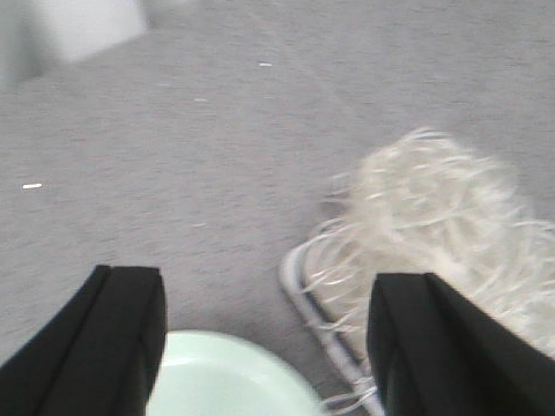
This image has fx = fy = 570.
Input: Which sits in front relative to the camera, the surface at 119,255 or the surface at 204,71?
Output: The surface at 119,255
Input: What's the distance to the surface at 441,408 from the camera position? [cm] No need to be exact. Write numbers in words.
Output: Eight centimetres
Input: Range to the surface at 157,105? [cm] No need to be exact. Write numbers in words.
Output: Forty-seven centimetres
